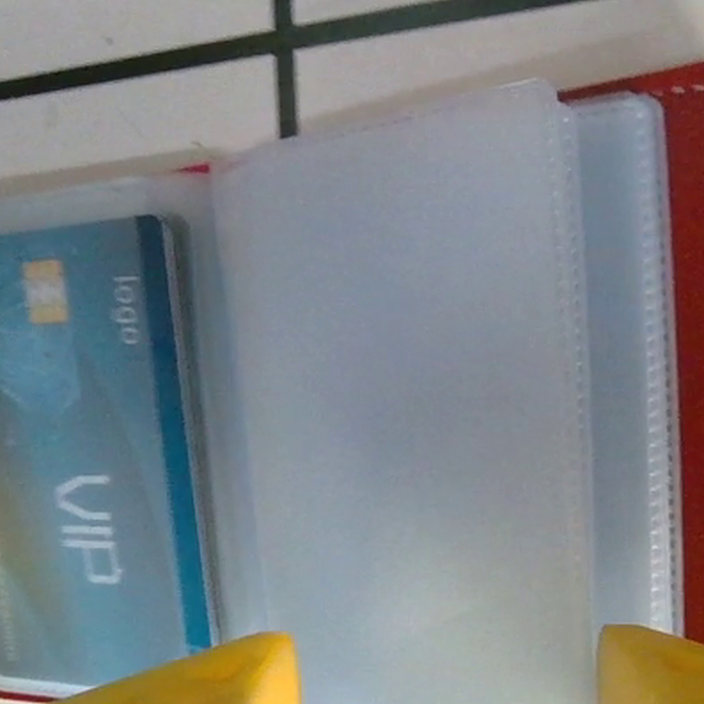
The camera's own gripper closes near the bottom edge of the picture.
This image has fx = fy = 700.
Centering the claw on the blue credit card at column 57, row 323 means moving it 0.068m left and 0.031m up.
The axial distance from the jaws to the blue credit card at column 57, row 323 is 0.049m.
